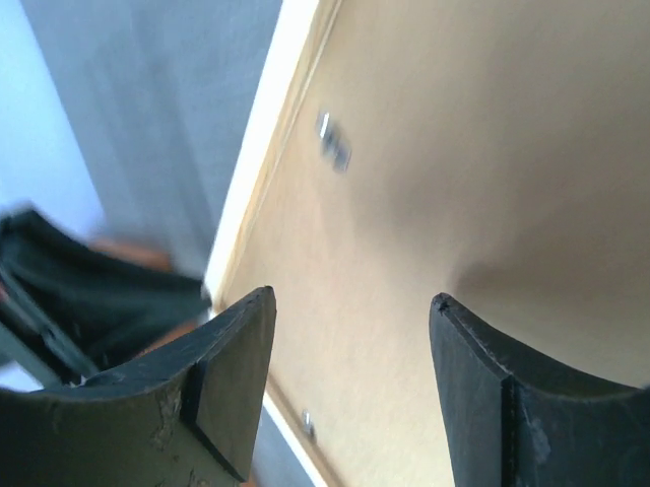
Question: The spot at x=493, y=380 closer than the spot at x=576, y=271? Answer yes or no.
Answer: Yes

Question: Tell me if the spot at x=106, y=137 is beyond 70 cm from the camera. Answer yes or no.
Answer: No

Question: What depth does the camera see the spot at x=7, y=169 at in cm? A rough figure will do. Number only.
Answer: 55

